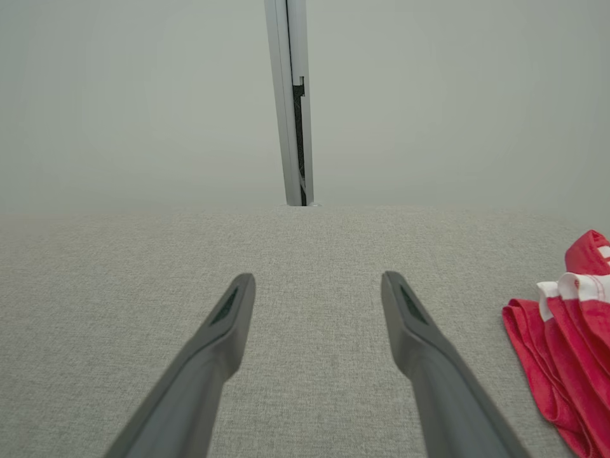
depth gap point (460, 252) vs point (461, 409): 25cm
sensor-to-point (470, 198) distance: 70cm
point (258, 142) camera distance: 69cm
z offset point (149, 121) from point (159, 243): 33cm
point (251, 264) distance from lens: 30cm
